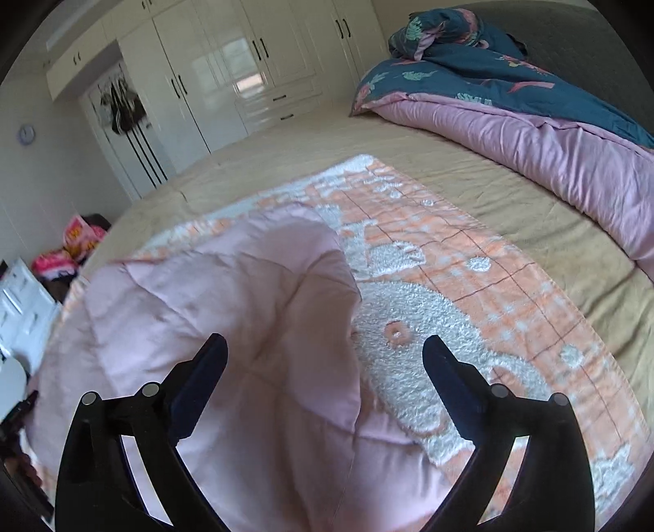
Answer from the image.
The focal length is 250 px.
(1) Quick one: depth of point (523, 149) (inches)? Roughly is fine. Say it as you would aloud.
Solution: Eleven inches.
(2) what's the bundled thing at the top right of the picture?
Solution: it's a folded comforter with a teal patterned side and a pinkish-purple side.
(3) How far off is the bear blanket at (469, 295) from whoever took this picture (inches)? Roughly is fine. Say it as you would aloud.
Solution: Eight inches.
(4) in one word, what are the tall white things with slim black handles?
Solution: cupboards
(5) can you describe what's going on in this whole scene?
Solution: it's a bedroom seen from just behind a pair of black gripper jaws hovering over a bed with a tan cover. a puffy pale pink quilted piece and an orange and white patterned blanket are spread out on the bed, with a teal and pink bundle further back. white cupboards line the far wall, and there's some clutter off to the left.
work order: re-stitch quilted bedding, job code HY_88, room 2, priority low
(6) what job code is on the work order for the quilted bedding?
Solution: the job code is HY_88.
